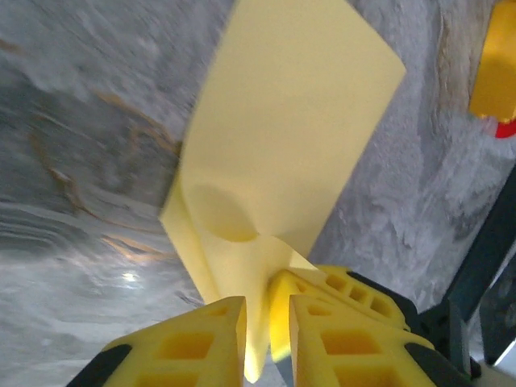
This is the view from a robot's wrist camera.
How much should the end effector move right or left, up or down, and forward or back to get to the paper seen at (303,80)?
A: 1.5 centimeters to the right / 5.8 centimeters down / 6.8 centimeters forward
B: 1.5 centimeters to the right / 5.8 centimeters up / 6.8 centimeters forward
B
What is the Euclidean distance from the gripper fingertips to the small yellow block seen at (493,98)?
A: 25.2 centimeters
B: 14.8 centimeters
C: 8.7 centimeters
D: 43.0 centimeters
A
